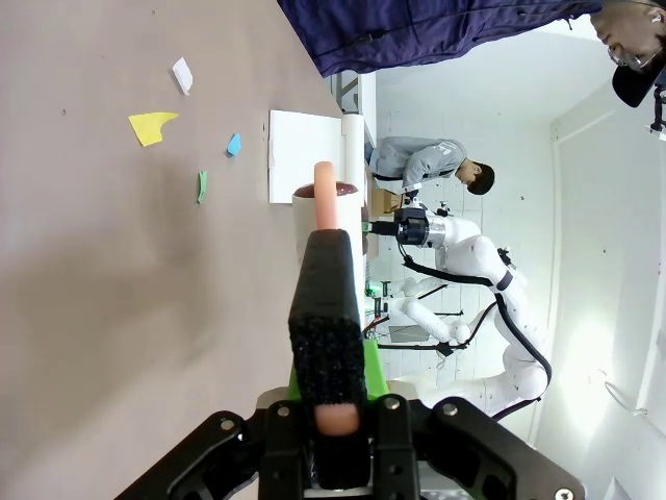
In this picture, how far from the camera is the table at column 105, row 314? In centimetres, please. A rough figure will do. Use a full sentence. Along the camera's viewing axis, the table at column 105, row 314 is 16 cm out.
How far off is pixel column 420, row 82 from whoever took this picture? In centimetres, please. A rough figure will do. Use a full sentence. From where the picture was taken, pixel column 420, row 82 is about 358 cm away.
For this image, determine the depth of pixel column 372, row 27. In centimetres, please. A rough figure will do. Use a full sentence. Pixel column 372, row 27 is at a depth of 55 cm.
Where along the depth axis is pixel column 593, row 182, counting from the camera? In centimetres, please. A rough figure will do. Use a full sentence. From the viewpoint of this photo, pixel column 593, row 182 is 281 cm away.
